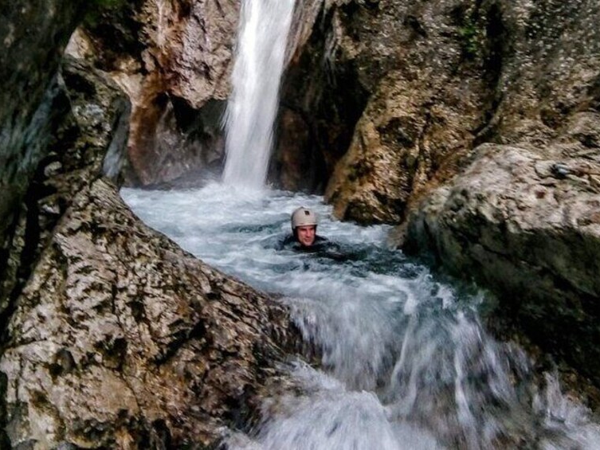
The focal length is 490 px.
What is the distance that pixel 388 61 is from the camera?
9197mm

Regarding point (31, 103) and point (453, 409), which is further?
point (453, 409)

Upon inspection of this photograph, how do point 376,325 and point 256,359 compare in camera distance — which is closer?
point 256,359

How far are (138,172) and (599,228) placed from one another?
401 inches

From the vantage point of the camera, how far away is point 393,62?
915cm

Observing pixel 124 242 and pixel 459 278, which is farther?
pixel 459 278

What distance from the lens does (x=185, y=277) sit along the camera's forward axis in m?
4.21

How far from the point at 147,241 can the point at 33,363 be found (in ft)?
4.71

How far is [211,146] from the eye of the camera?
13.5 metres

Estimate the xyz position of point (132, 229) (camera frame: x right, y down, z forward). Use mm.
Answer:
(-1415, 41, 4211)

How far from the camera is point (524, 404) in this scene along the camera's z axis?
396 cm

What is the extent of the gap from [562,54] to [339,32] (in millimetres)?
4419

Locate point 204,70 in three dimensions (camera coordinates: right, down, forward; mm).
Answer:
(-2450, -3964, 12728)

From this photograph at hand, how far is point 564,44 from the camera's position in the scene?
688 cm

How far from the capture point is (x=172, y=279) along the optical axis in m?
4.07

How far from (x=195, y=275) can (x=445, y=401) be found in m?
2.35

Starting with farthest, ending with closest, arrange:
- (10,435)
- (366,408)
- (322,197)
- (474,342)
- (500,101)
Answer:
(322,197) > (500,101) > (474,342) > (366,408) > (10,435)

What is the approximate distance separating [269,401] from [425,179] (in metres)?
5.36

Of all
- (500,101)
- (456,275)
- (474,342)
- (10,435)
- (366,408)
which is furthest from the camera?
(500,101)

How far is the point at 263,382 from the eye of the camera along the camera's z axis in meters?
3.81

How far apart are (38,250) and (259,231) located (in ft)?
16.6

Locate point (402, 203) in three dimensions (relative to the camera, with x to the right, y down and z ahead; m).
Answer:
(1.71, -0.36, 8.20)

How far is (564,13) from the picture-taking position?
7144 millimetres
